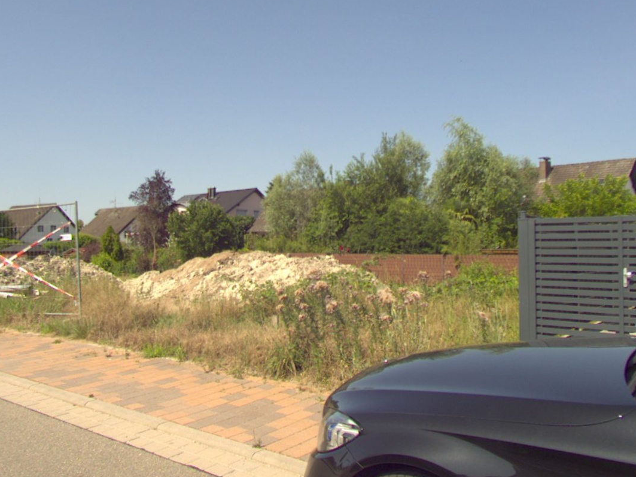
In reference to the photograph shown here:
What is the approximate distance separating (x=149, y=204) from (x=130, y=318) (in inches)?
1685

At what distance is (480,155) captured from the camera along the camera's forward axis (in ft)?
126

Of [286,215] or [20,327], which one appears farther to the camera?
[286,215]

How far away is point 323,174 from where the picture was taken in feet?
145

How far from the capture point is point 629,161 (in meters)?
50.8

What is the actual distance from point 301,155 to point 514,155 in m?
14.5

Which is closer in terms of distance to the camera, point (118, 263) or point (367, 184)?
point (367, 184)

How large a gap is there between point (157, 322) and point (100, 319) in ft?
2.83

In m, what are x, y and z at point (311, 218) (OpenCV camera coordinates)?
(-0.49, -1.35, 42.07)

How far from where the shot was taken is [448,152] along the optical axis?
39.2 meters

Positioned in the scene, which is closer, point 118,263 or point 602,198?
point 602,198

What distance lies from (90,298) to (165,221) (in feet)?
135

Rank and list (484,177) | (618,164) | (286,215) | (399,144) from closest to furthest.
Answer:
(484,177) → (286,215) → (399,144) → (618,164)

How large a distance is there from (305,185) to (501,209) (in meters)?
13.7

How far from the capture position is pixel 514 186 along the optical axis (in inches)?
1460

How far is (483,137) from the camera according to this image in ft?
123

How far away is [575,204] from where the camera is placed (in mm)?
40925

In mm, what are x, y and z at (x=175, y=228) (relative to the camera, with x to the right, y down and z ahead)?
(-11249, -732, 46251)

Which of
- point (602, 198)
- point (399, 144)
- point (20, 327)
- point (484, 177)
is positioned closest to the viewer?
point (20, 327)

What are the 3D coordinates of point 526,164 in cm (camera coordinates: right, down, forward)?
(1435, -504, 4313)

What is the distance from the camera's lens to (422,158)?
149 ft

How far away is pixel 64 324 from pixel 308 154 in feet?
119

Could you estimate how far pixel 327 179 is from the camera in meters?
44.1
